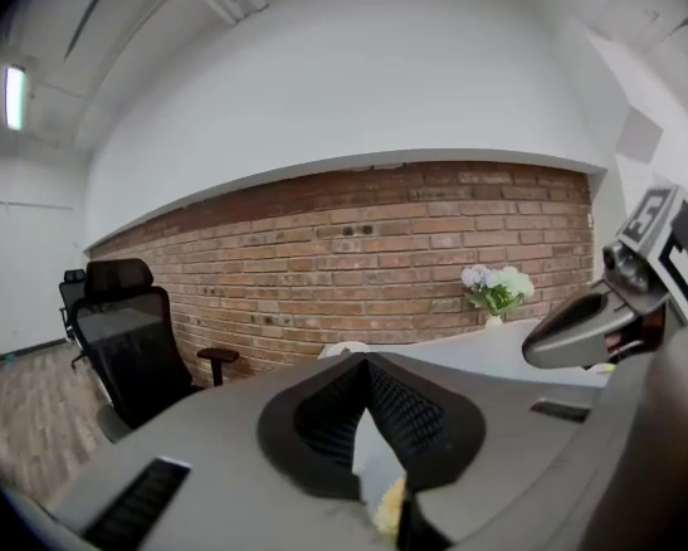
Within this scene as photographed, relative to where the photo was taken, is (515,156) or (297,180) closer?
(515,156)

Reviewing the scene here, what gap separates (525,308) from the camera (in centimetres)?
55.8

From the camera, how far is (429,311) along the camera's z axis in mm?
646

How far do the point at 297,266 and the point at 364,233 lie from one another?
291 mm

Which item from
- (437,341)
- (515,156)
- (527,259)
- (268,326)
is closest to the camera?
(437,341)

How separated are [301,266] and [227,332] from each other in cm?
55.9

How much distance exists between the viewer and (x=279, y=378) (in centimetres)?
8.1

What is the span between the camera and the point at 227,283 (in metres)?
0.835

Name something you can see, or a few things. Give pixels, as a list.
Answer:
- yellow bloom (390, 512)

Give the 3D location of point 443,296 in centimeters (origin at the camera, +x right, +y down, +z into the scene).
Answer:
(35.6, 7.9, 62.9)

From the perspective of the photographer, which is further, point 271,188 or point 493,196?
point 271,188

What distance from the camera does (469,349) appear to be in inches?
9.91

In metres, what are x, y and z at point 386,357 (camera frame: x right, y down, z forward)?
(0.024, 0.047, 0.101)

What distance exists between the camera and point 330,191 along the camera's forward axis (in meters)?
0.670

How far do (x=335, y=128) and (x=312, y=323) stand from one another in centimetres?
71.6

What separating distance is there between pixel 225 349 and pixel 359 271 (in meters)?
0.814

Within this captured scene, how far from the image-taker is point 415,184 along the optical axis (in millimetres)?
598

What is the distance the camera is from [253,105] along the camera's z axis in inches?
21.79
